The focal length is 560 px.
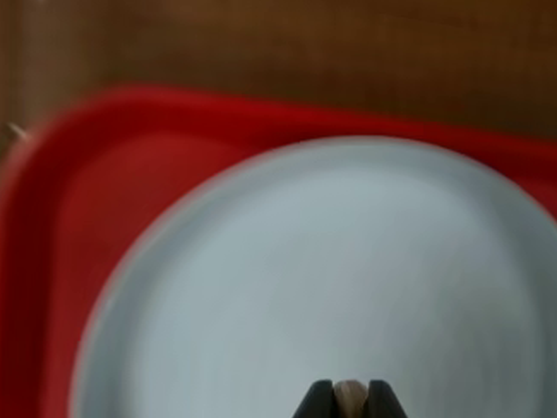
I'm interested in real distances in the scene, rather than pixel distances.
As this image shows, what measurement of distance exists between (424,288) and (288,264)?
0.167 feet

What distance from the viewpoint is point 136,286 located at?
0.624 ft

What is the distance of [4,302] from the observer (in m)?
0.192

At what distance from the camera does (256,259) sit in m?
0.198

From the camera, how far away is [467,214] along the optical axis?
194 mm

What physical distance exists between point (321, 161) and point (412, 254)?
49 mm

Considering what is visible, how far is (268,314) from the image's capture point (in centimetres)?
20.1

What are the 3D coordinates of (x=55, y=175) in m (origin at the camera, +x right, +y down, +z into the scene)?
(-0.072, -0.011, 0.194)

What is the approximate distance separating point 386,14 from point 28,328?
165 mm

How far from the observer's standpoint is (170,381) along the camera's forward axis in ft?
0.663

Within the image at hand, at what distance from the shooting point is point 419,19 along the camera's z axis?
0.198 m

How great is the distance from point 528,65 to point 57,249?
0.182m

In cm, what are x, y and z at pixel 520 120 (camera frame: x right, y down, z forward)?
(9.2, -3.4, 20.1)

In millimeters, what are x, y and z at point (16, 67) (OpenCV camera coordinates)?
(-86, -47, 198)

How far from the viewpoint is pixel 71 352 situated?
205mm

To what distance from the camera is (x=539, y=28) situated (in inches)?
7.81

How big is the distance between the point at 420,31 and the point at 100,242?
13.6 centimetres

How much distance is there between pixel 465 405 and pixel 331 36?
0.147 metres
